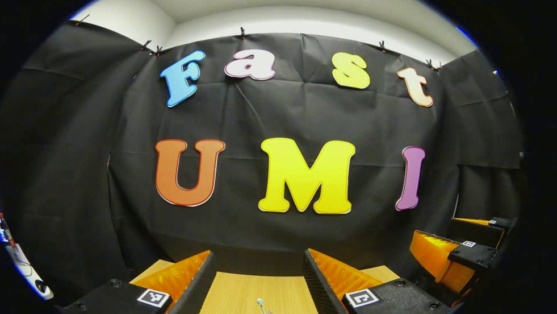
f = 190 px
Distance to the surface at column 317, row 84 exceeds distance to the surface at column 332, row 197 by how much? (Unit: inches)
roughly 4 in
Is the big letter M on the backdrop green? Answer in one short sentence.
No, the letter M is yellow.
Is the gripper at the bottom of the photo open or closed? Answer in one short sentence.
The gripper is open.
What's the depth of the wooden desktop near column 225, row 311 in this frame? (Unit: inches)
roughly 12 in
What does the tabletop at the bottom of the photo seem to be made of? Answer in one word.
Wood
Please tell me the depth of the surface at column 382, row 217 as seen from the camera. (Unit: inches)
roughly 23 in
